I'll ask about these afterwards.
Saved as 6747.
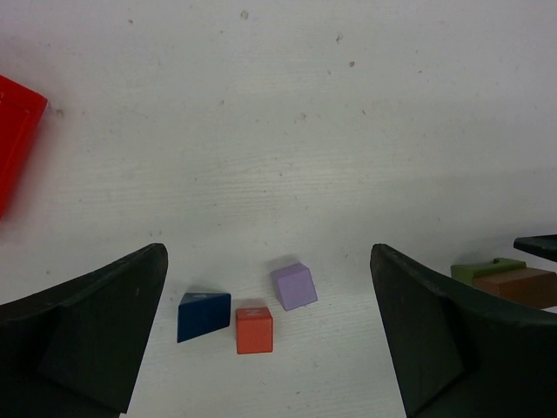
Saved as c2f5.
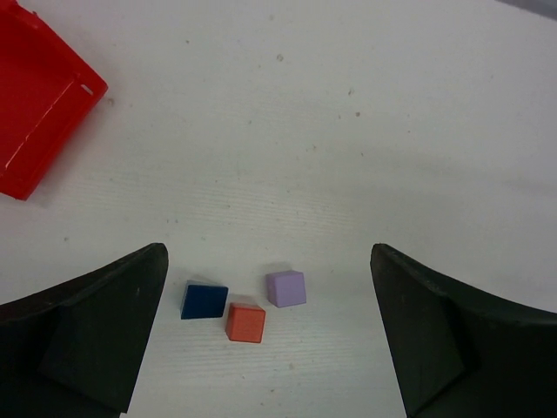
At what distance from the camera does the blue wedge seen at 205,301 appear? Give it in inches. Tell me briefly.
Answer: Depth: 12.0 inches.
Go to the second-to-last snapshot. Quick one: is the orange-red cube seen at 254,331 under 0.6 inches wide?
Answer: No
